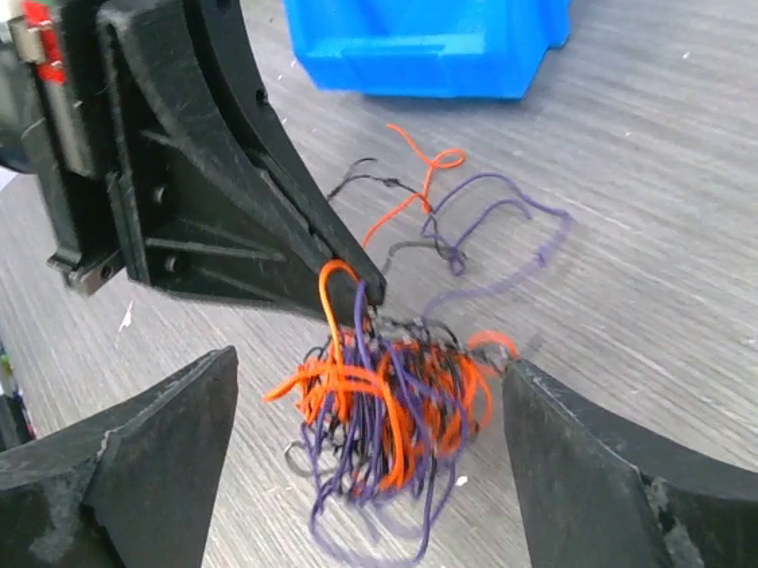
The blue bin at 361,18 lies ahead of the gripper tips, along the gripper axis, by 12.7in.
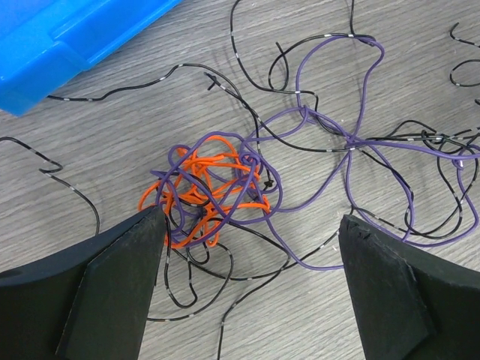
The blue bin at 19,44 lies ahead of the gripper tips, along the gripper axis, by 1.9in.
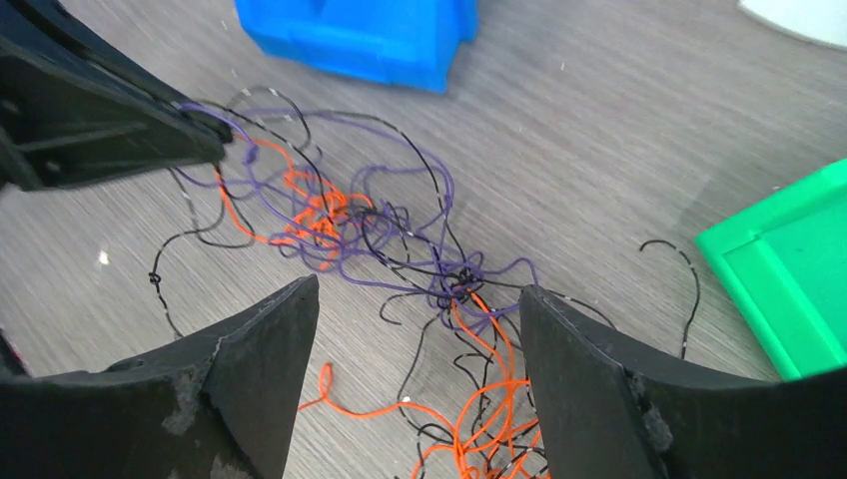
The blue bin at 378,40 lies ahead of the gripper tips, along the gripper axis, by 7.7in.
